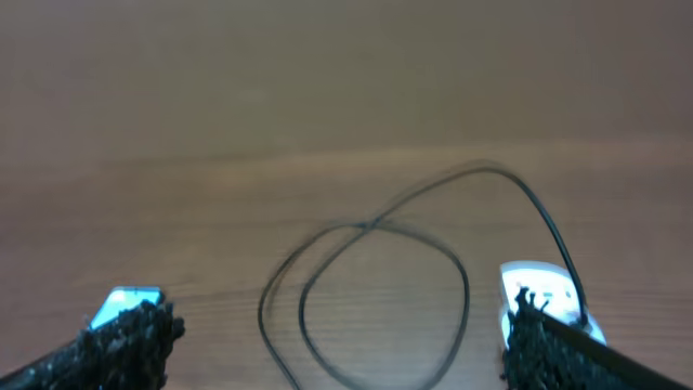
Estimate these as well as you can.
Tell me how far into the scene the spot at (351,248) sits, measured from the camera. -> 43.2 centimeters
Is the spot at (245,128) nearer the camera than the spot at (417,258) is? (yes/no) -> No
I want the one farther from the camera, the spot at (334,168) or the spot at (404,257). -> The spot at (334,168)
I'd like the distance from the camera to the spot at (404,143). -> 56.6 centimeters
